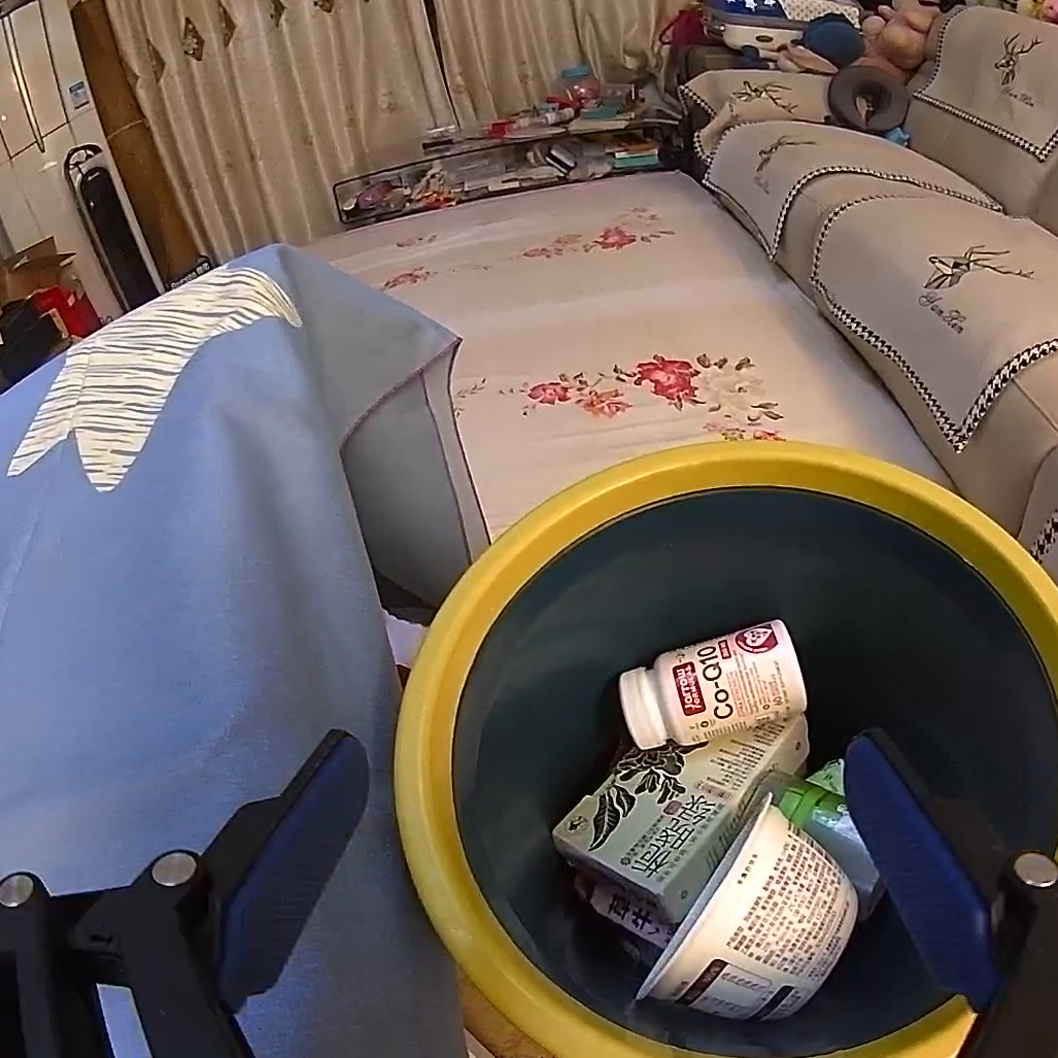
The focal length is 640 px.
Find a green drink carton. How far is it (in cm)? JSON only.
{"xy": [671, 821], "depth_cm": 26.6}
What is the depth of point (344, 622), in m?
0.211
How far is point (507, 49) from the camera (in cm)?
189.4
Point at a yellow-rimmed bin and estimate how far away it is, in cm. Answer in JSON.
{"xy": [816, 470], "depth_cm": 23.9}
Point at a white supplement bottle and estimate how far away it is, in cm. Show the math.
Pixel: (715, 681)
Opposite edges: (624, 716), (799, 664)
Span in pixels = √((799 − 624)² + (716 − 664)²) = 183 px
Physical span ≈ 8.3 cm
Distance from the camera = focal length × physical span / span in pixels = 640 × 8.3 / 183 = 29.0 cm
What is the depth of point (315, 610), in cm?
19.8
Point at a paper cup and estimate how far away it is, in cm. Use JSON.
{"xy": [754, 914], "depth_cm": 17.5}
